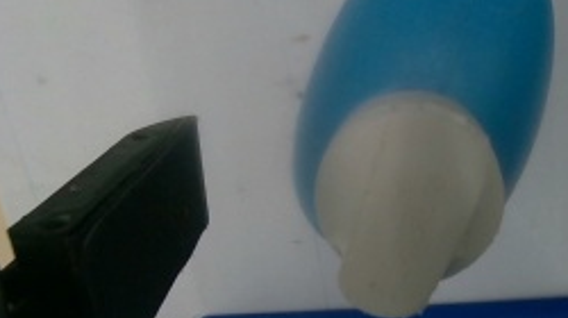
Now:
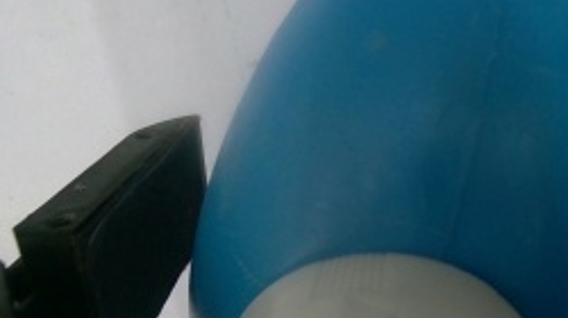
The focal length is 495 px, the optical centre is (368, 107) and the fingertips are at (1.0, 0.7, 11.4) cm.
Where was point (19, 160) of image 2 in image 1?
[94, 116]
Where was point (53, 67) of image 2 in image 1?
[129, 39]
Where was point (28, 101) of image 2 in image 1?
[106, 66]
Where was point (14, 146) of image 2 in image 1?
[91, 104]
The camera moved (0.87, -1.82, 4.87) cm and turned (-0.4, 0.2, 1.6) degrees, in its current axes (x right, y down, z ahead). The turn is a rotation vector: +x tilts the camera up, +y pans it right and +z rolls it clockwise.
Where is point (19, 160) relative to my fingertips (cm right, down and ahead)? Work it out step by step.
In image 1: (94, 116)
Lens distortion: small
Corrected for the turn = (94, 116) rotated by (0.4, -0.2, -1.6) degrees = (92, 120)
Parallax in x = 92 - 19 = 73 px
Pixels from centre = 92 - 368 = -276 px
Depth = (focal length * move right - pixels from centre * move ahead) / parallax = (495 * 0.87 - (-276) * 4.87) / 73 = (430.65 - (-1344.12)) / 73 = 1774.77 / 73 = 24.3 cm
Right of the camera ≈ -17.4 cm
Down from the camera ≈ 2.6 cm
Offset = (right, down, depth) - fingertips = (-17.4, 2.6, 24.3) - (1.0, 0.7, 11.4) = (-18.4, 1.9, 12.9) cm
Between the fingers? no
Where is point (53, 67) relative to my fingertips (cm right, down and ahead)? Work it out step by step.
In image 1: (129, 39)
Lens distortion: small
Corrected for the turn = (129, 39) rotated by (0.4, -0.2, -1.6) degrees = (125, 42)
Parallax in x = 125 - 53 = 72 px
Pixels from centre = 125 - 368 = -243 px
Depth = (focal length * move right - pixels from centre * move ahead) / parallax = (495 * 0.87 - (-243) * 4.87) / 72 = (430.65 - (-1183.41)) / 72 = 1614.06 / 72 = 22.4 cm
Right of the camera ≈ -14.4 cm
Down from the camera ≈ -1.9 cm
Offset = (right, down, depth) - fingertips = (-14.4, -1.9, 22.4) - (1.0, 0.7, 11.4) = (-15.4, -2.6, 11.0) cm
Between the fingers? no
